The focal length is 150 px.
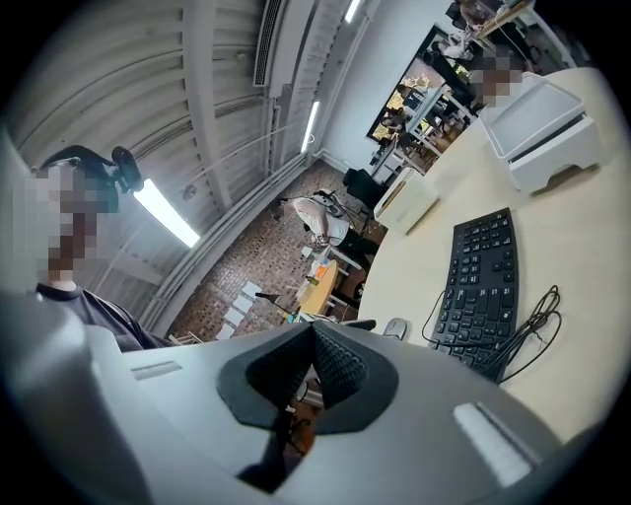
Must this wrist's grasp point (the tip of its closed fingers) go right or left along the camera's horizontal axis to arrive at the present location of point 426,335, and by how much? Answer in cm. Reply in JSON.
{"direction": "right", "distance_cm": 21.4}

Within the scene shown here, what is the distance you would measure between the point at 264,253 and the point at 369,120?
4.175 m

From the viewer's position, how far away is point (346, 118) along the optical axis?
3.184 m

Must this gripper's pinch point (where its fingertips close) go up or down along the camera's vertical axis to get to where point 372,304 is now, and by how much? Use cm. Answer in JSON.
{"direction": "down", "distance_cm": 12.9}

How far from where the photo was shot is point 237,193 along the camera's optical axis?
2741 millimetres

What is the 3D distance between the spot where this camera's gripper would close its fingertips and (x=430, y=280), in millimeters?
322

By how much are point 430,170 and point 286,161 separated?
12.467 ft

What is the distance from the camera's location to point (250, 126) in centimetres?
197.1

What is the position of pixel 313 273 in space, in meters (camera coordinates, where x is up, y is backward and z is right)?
(-0.258, -1.548, -0.021)

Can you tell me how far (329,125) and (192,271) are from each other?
4864mm

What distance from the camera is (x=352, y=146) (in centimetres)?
375.7

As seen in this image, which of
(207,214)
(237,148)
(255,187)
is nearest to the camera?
(237,148)

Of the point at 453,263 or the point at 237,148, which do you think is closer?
the point at 453,263

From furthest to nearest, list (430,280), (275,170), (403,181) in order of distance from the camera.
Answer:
(275,170) → (403,181) → (430,280)

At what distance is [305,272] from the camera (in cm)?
288.4

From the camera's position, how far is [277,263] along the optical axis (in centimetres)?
280.4

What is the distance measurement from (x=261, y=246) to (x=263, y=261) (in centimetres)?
33.5

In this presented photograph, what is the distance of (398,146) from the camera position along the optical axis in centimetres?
260.9

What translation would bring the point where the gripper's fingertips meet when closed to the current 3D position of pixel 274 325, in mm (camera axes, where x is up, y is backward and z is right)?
(-1260, -2225, -684)

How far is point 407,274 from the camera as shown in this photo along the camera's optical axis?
0.374m

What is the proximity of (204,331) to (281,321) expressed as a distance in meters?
1.337

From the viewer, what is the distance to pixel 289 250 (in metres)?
2.991

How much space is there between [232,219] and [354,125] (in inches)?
152.84

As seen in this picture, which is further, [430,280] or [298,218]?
[298,218]

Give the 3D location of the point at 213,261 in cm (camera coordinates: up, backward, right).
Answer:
(-23.2, -241.7, -186.3)

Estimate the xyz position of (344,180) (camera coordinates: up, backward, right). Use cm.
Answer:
(124.6, -254.4, 53.9)

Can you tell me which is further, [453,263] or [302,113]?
[302,113]
